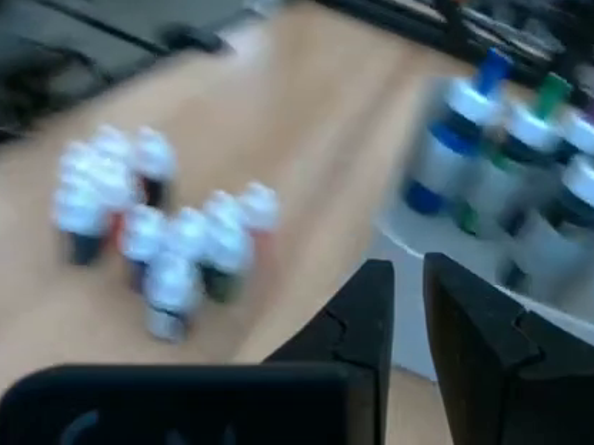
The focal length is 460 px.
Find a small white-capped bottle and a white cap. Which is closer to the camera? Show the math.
Small white-capped bottle: at (143, 230), depth ~ 20.4 cm
White cap: at (156, 161), depth ~ 25.0 cm
Compare the depths: 20.4 < 25.0
Closer to the camera: small white-capped bottle
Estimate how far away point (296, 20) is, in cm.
54.7
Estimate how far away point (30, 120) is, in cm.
27.9
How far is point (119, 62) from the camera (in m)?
0.373
